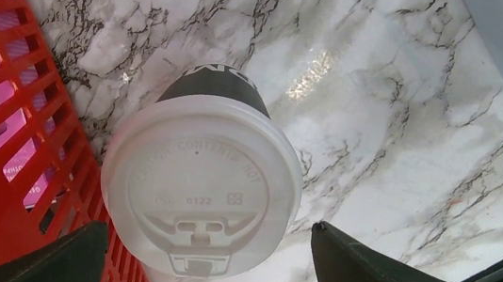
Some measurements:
From this photo, how wide is the white lid (millimeters)? Answer in JSON.
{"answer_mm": 85}
Tell me the distance between the camera and the white lid. Measure in millimeters. Answer in JSON.
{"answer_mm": 152}
